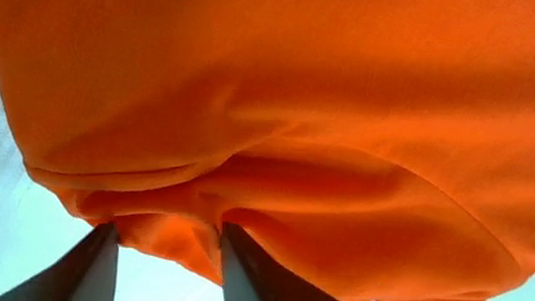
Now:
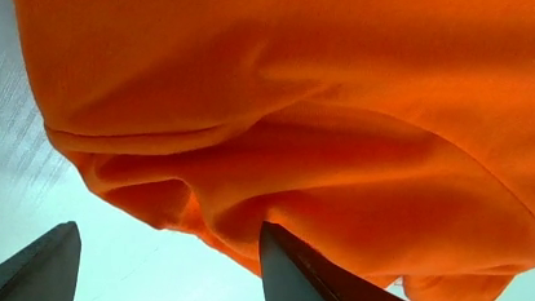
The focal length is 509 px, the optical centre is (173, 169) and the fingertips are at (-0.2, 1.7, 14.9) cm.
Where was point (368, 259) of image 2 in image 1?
[340, 283]
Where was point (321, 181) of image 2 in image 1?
[293, 211]
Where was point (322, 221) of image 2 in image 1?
[294, 248]
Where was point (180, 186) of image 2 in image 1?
[157, 218]
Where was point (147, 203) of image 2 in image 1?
[124, 233]
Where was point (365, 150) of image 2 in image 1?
[335, 183]
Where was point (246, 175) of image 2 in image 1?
[221, 206]
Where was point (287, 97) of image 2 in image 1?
[257, 136]
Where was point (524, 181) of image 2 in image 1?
[490, 211]
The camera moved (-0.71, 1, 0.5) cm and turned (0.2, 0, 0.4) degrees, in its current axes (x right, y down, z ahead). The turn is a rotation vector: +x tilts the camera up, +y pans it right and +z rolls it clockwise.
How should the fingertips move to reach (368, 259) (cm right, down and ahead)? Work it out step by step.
Same point in image 1: (340, 283)
Lens distortion: small
Corrected for the turn = (340, 283) rotated by (-0.2, 0, -0.4) degrees = (341, 284)
Disparity in x = 341 − 368 = -27 px
Pixels from centre = 341 − 173 = 168 px
Depth = (focal length × move right − pixels from centre × move ahead) / disparity = (509 × (-0.71) − 168 × 0.5) / (-27) = (-361.39 − 84) / (-27) = -445.39 / (-27) = 16.5 cm
Right of the camera = (x − centre x) × depth / focal length = (368 − 173) × 16.5 / 509 = 6.3 cm
Down from the camera = (y − centre y) × depth / focal length = (259 − 169) × 16.5 / 509 = 2.9 cm
From the fingertips = (right, down, depth) − fingertips = (6.3, 2.9, 16.5) − (-0.2, 1.7, 14.9) = (6.5, 1.2, 1.6) cm
Is that point where the fingertips would close? no
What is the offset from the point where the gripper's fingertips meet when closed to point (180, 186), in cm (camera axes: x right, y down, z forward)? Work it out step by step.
Same point in image 1: (157, 218)
Lens distortion: small
Corrected for the turn = (157, 218) rotated by (-0.2, 0, -0.4) degrees = (157, 220)
Disparity in y = 220 − 186 = 34 px
Pixels from centre = 220 − 169 = 51 px
Depth = (focal length × move down − pixels from centre × move ahead) / disparity = (509 × 1 − 51 × 0.5) / 34 = (509 − 25.5) / 34 = 483.5 / 34 = 14.2 cm
Right of the camera = (x − centre x) × depth / focal length = (180 − 173) × 14.2 / 509 = 0.2 cm
Down from the camera = (y − centre y) × depth / focal length = (186 − 169) × 14.2 / 509 = 0.5 cm
From the fingertips = (right, down, depth) − fingertips = (0.2, 0.5, 14.2) − (-0.2, 1.7, 14.9) = (0.4, -1.2, -0.7) cm
Is that point where the fingertips would close? maybe
